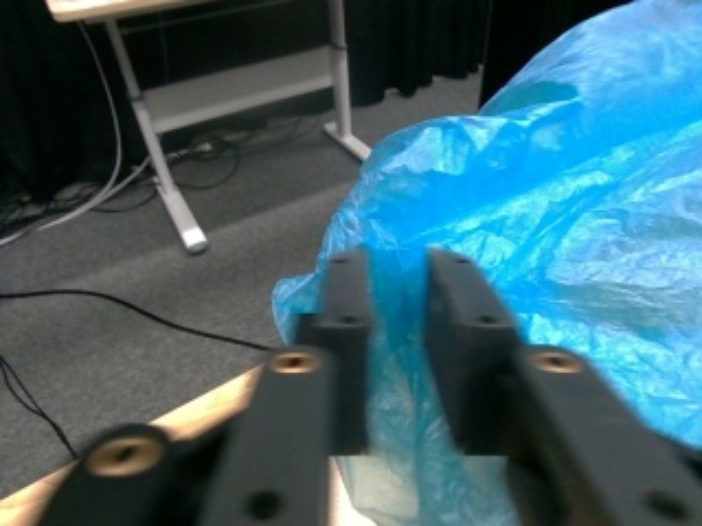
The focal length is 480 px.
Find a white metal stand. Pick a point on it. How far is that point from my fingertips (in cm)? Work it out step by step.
Where the fingertips would meet: at (390, 295), depth ≈ 11.4 cm
White metal stand: at (178, 104), depth ≈ 162.2 cm
Ahead = object depth - fingertip depth = 162.2 - 11.4 = 150.8 cm
Right of the fingertips ≈ -59.6 cm
Down from the fingertips ≈ -55.7 cm
Distance = sqrt(ahead^2 + right^2 + down^2) = sqrt(150.8^2 + (-59.6)^2 + (-55.7)^2) = 171.5 cm
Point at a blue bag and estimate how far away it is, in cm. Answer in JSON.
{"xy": [617, 189], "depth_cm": 15.2}
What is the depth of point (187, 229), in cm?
156.6
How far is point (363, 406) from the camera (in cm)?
7.8
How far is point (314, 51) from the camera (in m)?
1.774
